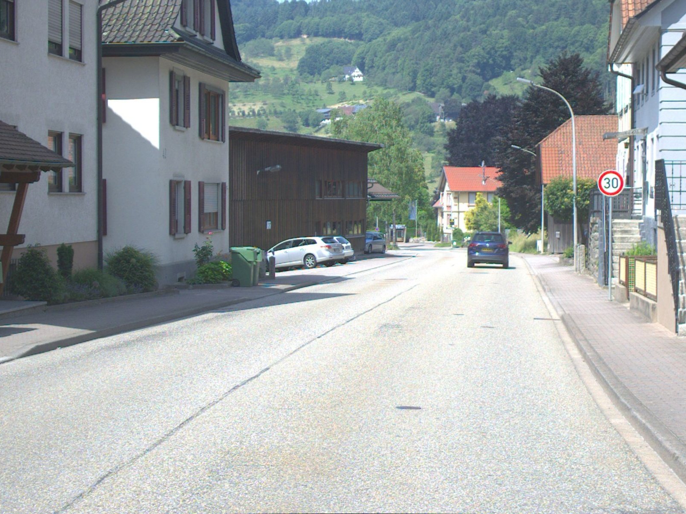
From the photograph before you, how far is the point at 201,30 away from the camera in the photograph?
137ft

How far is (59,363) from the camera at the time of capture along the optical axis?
58.2 ft

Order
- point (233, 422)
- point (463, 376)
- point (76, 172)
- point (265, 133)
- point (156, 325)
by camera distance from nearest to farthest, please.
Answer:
point (233, 422)
point (463, 376)
point (156, 325)
point (76, 172)
point (265, 133)

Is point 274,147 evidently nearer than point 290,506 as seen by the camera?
No

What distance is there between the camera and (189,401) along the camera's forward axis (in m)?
13.2

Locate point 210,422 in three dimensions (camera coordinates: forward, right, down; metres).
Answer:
(11.75, -1.06, 1.31)

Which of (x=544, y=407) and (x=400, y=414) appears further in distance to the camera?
(x=544, y=407)

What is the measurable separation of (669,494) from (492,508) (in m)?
1.29

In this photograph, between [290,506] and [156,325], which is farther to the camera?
[156,325]

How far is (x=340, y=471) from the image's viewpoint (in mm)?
9463

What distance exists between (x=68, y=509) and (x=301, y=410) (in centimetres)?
477

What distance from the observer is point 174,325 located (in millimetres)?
25024

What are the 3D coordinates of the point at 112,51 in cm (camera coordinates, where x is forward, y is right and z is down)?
(3323, -522, -463)

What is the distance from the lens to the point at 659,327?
23079 mm

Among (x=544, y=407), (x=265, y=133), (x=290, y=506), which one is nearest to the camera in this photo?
(x=290, y=506)

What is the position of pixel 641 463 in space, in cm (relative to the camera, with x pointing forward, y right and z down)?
(1013, 206, 141)

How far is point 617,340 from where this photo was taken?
67.1 ft

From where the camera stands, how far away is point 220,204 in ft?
148

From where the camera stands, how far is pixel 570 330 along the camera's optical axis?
24.7 meters

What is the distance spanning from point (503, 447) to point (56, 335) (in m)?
11.2

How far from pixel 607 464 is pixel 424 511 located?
2247 millimetres

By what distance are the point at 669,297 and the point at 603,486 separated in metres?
14.7

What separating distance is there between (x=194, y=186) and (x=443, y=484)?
3324cm
